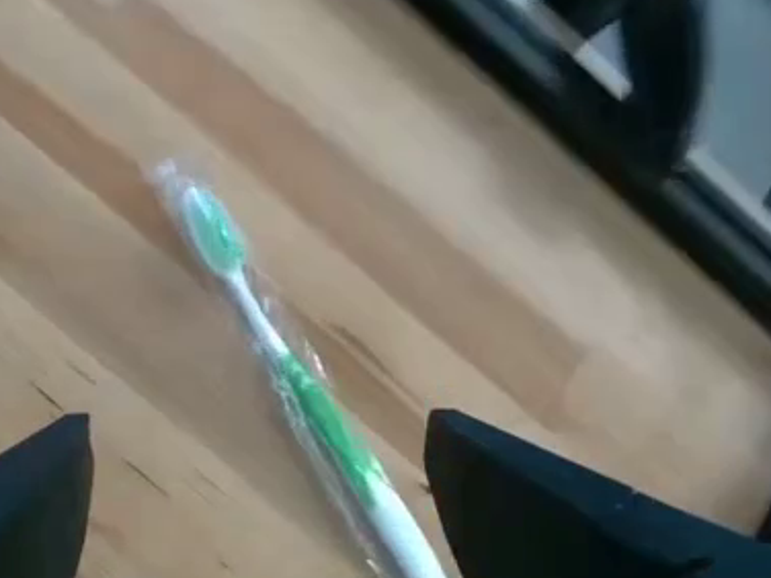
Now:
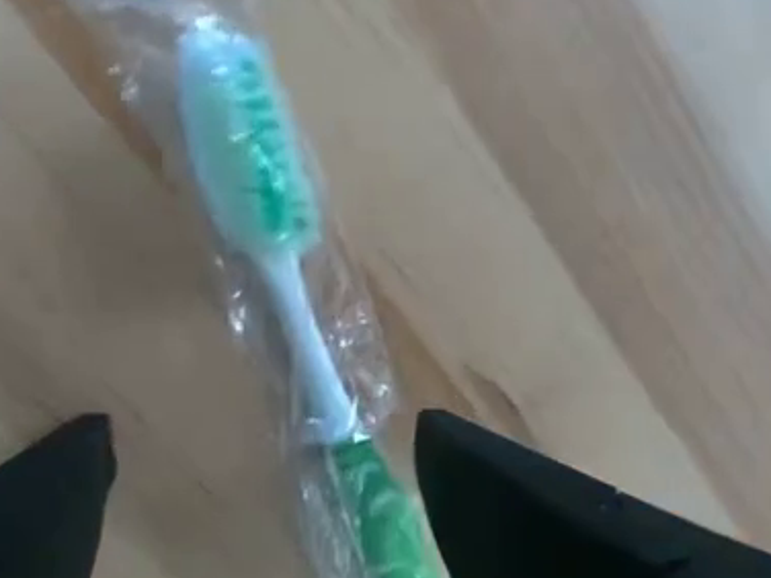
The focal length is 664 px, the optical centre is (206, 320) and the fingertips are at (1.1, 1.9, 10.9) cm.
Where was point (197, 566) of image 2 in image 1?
[213, 437]
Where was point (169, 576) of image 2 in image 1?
[202, 443]
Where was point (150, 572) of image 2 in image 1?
[192, 443]
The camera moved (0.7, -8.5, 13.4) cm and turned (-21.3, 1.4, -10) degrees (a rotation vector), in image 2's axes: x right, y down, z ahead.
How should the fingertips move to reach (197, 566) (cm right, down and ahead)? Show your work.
In image 1: (213, 437)
Lens distortion: small
With the camera's turn undone = (213, 437) rotated by (21.3, -1.4, 10) degrees = (198, 186)
Shift in y = 186 − 566 = -380 px
Pixels from centre = 186 − 320 = -134 px
Depth = (focal length × move down − pixels from centre × move ahead) ÷ shift = (664 × (-8.5) − (-134) × 13.4) ÷ (-380) = (-5644 − (-1795.6)) ÷ (-380) = -3848.4 ÷ (-380) = 10.1 cm
Right of the camera = (x − centre x) × depth ÷ focal length = (197 − 206) × 10.1 ÷ 664 = -0.1 cm
Down from the camera = (y − centre y) × depth ÷ focal length = (566 − 320) × 10.1 ÷ 664 = 3.7 cm
From the fingertips = (right, down, depth) − fingertips = (-0.1, 3.7, 10.1) − (1.1, 1.9, 10.9) = (-1.2, 1.8, -0.8) cm
Between the fingers? maybe
